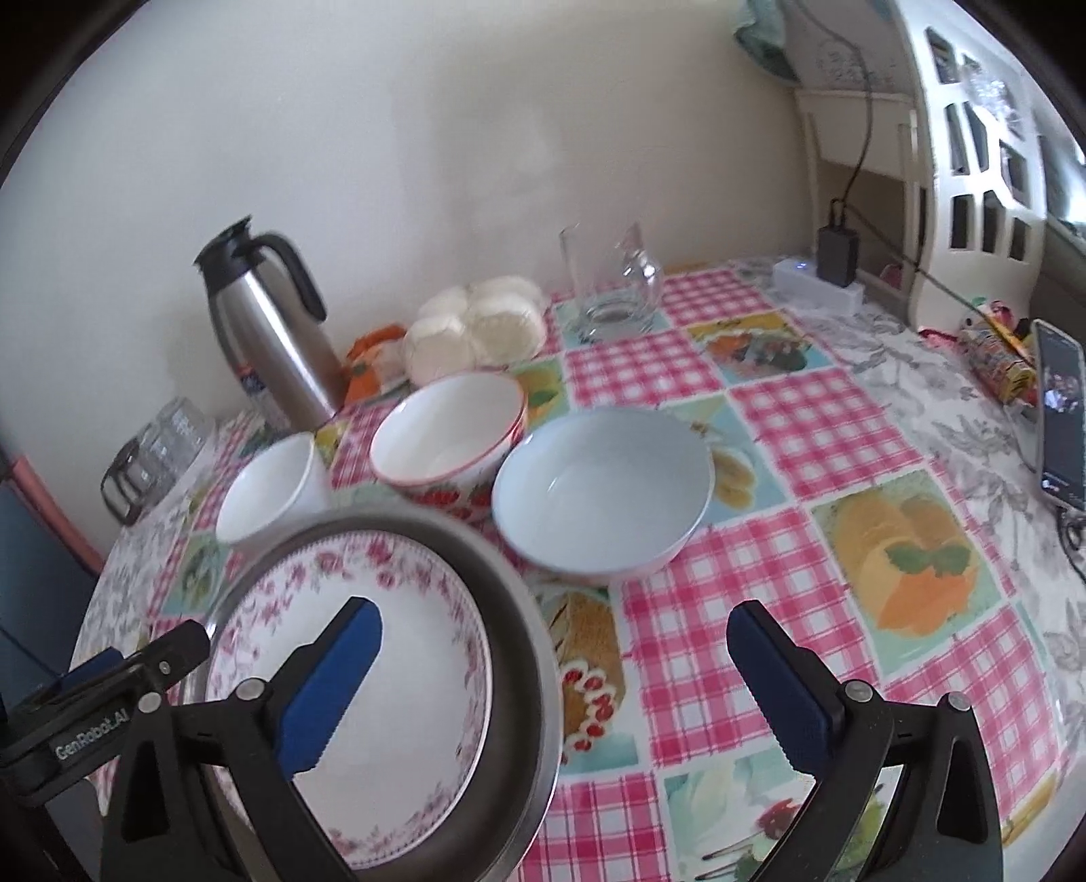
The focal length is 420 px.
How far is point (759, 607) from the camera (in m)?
0.092
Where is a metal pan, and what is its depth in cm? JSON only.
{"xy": [495, 819], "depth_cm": 11.5}
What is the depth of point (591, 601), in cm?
22.3
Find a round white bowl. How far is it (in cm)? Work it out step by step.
Pixel: (605, 494)
Edge pixels: (494, 489), (708, 500)
Size in the image = √((708 - 494)² + (500 - 489)²) = 214 px
Real size ≈ 11.1 cm
Distance = focal length × real size / size in the image = 420 × 11.1 / 214 = 21.8 cm
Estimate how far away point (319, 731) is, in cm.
6.6
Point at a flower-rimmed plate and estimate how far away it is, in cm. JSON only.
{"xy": [394, 770], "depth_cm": 14.7}
